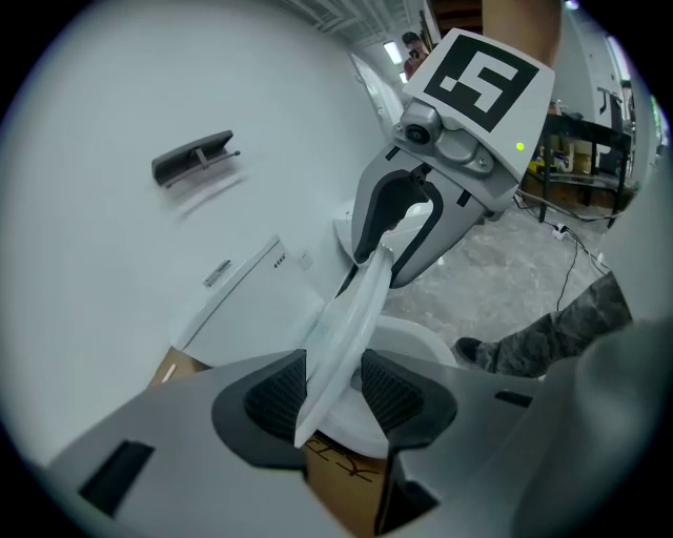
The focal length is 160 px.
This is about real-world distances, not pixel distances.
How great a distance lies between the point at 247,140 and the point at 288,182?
0.901ft

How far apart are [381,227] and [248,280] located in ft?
1.026

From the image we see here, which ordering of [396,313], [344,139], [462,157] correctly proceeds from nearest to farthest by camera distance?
[462,157] < [396,313] < [344,139]

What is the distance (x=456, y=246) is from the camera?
104.1cm

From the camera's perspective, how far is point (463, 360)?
0.547 meters

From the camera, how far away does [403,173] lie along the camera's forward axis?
113 millimetres

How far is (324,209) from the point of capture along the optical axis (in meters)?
0.943

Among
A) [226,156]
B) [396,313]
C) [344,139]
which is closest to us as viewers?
[226,156]

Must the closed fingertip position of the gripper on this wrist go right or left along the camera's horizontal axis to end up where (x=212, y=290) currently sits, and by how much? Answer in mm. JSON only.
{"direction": "left", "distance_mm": 260}

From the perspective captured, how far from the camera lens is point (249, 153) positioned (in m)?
0.542

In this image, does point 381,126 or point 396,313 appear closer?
point 396,313

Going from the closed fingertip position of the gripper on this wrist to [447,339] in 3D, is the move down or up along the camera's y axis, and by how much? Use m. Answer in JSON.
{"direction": "down", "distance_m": 0.289}

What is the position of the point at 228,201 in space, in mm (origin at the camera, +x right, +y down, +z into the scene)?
(-405, -259, 503)

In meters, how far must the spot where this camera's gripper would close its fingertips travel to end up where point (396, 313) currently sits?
0.876

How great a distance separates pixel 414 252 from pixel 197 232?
0.619 metres

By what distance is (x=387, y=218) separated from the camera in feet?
0.507

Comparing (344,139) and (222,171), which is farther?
(344,139)

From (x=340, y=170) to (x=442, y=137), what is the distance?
3.896 feet

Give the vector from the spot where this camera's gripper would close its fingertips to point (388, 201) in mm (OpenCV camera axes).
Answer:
(41, -119, 31)

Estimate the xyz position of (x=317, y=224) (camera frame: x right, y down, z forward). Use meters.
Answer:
(-0.114, -0.265, 0.895)

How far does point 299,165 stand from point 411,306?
1.024 m

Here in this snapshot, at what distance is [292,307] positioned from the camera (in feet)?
1.447

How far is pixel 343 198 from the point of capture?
1.105m

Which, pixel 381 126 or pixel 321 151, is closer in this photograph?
pixel 321 151

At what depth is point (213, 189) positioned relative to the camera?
453 millimetres

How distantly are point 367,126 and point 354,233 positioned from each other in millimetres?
2213

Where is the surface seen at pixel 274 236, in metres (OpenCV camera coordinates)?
(-0.159, -0.086, 0.391)
